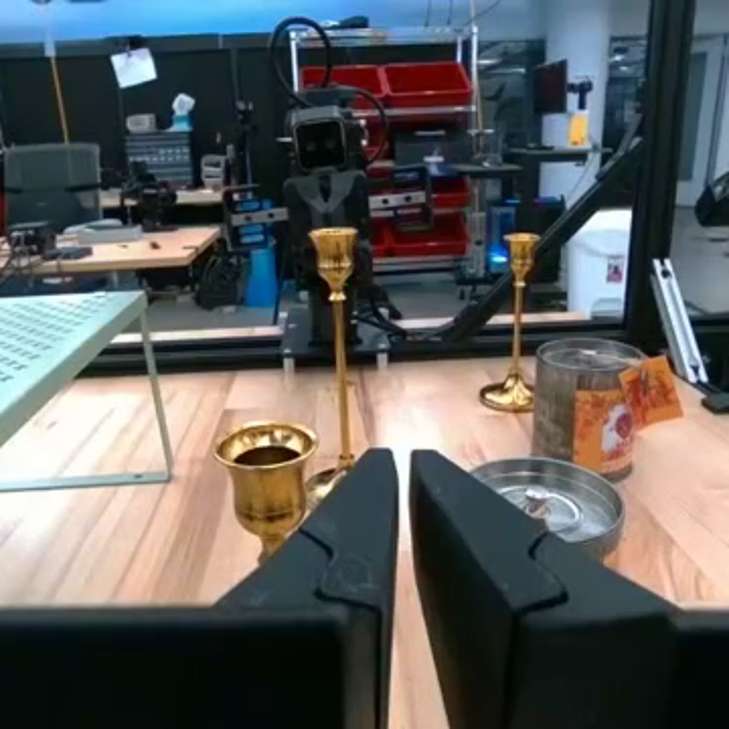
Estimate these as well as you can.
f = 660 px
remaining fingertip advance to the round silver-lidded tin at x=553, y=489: 17.8 cm.
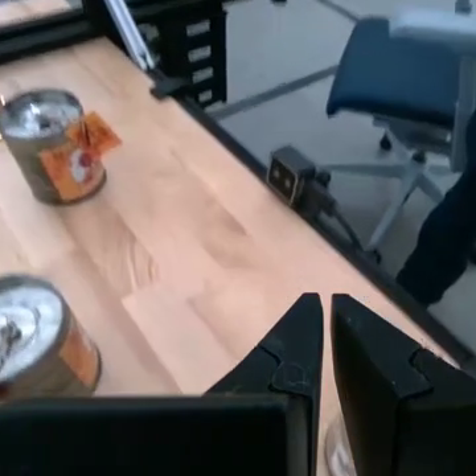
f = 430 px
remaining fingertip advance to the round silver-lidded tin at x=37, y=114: 31.6 cm.
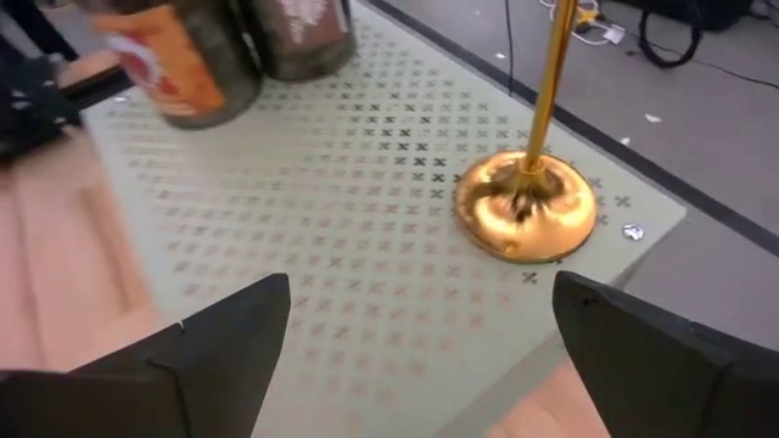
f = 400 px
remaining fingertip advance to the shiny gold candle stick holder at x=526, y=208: 7.7 cm.
